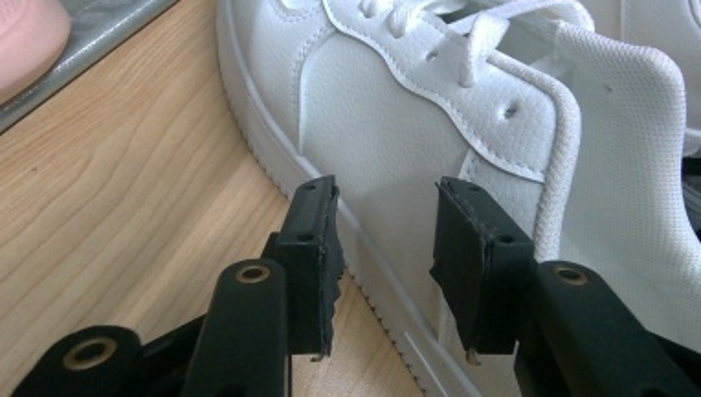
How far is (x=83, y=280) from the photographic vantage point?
5.54 inches

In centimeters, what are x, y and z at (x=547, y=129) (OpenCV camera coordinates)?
(4.9, -1.7, 9.9)

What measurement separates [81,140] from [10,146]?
0.078 ft

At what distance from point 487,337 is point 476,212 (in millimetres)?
25

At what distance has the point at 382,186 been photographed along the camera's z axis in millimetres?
131

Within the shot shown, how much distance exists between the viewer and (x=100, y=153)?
161 millimetres

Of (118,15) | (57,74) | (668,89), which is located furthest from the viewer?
(118,15)

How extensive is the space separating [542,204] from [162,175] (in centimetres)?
14.2

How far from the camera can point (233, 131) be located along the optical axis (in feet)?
0.599

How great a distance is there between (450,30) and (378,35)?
2.3 cm

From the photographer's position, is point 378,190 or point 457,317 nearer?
point 457,317

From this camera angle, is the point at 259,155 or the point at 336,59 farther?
the point at 259,155

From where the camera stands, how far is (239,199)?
0.170 metres

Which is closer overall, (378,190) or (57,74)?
(378,190)

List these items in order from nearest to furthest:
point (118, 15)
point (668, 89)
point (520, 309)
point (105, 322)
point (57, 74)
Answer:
1. point (520, 309)
2. point (668, 89)
3. point (105, 322)
4. point (57, 74)
5. point (118, 15)

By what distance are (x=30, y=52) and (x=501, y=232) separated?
0.166 metres

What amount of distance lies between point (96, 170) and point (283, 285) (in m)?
0.129

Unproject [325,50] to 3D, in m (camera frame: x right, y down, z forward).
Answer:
(-0.009, -0.052, 0.139)

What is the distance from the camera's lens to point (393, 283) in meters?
0.134

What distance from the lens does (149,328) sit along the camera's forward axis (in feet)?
0.460

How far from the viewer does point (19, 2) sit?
5.57 inches

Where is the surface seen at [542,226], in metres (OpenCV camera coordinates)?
(0.045, 0.007, 0.092)

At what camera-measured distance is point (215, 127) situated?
18.1cm
